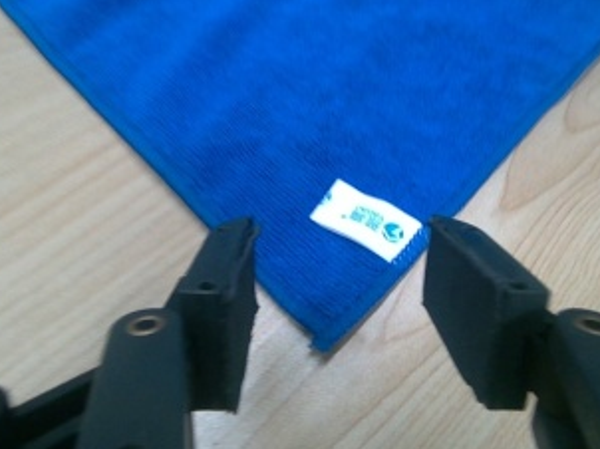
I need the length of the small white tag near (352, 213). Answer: ~0.035 meters
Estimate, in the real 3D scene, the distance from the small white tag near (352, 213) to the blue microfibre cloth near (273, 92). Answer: ~0.072 meters
